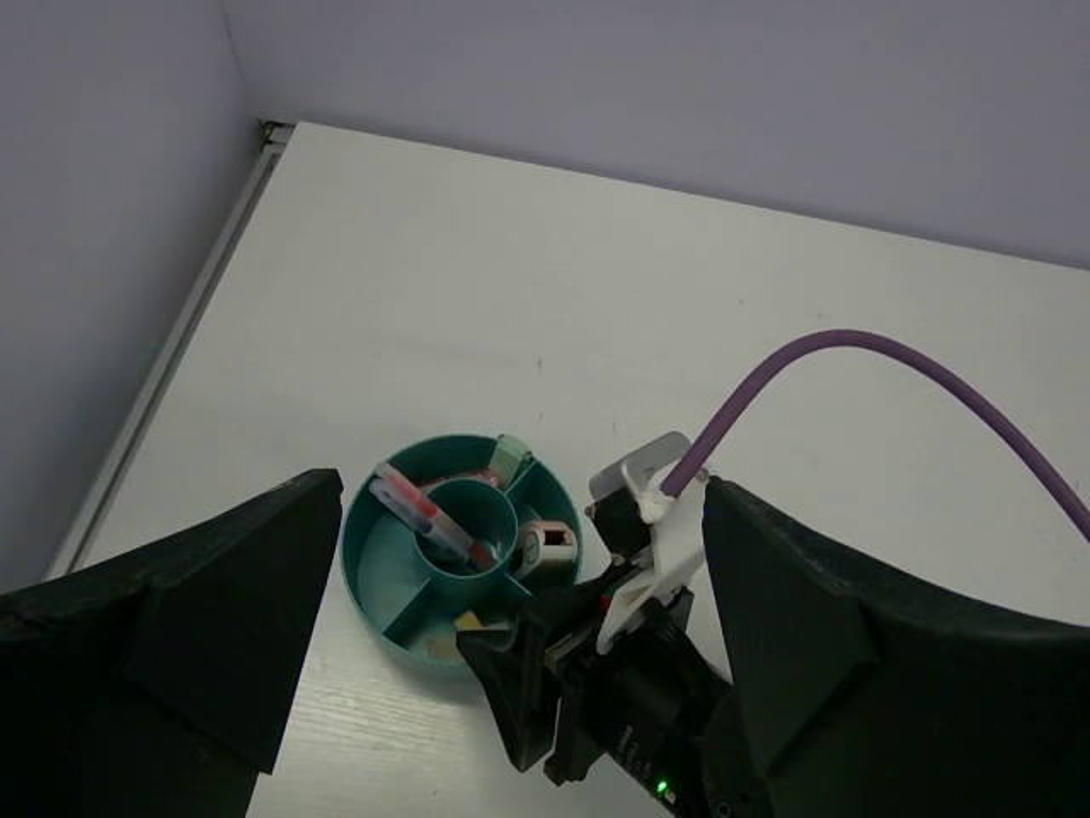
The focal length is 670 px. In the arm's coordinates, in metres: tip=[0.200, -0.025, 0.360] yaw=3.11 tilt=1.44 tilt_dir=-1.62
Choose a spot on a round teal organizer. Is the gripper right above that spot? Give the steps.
Round teal organizer: at (411, 604)
Going straight down, the gripper lands at: (456, 713)
Gap right in the picture ≈ -0.034 m
Gap up in the picture ≈ 0.048 m
Picture right, in the arm's axes = (cos(yaw), sin(yaw)) = (cos(3.11), sin(3.11)) = (-1.000, 0.032)
Picture up, in the arm's axes = (-sin(yaw), cos(yaw)) = (-0.032, -1.000)
Move = gap right × picture right + gap up × picture up = -0.034 × (-1.000, 0.032) + 0.048 × (-0.032, -1.000) = (0.032, -0.049) m
Target = tip + move = (0.200, -0.025) + (0.032, -0.049) = (0.232, -0.074) m
Distance to move = √(0.032² + (-0.049)²) = 0.059 m
Lined up (within 0.02 m)? 0.059 ≥ 0.02, so no
